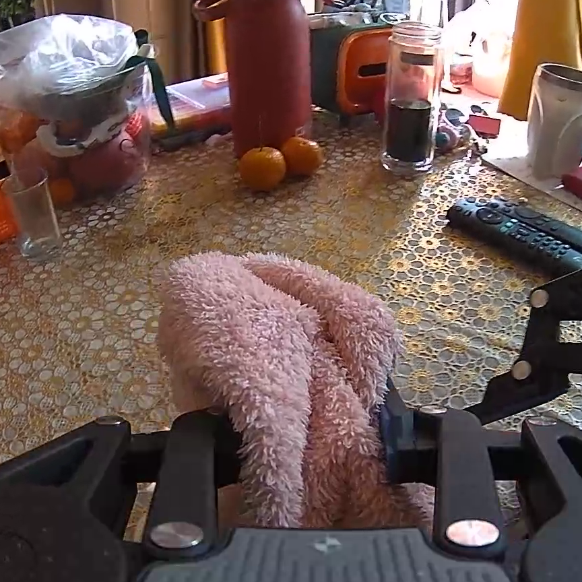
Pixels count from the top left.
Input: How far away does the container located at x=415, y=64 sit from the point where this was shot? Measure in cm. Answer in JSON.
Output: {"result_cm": 51.2}
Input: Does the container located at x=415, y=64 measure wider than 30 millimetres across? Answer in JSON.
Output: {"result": true}
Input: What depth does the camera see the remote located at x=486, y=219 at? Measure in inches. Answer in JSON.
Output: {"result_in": 19.0}
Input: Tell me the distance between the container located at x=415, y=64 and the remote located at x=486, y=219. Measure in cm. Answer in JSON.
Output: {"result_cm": 18.7}
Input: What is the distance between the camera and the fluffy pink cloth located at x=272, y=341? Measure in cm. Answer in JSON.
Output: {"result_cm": 11.5}
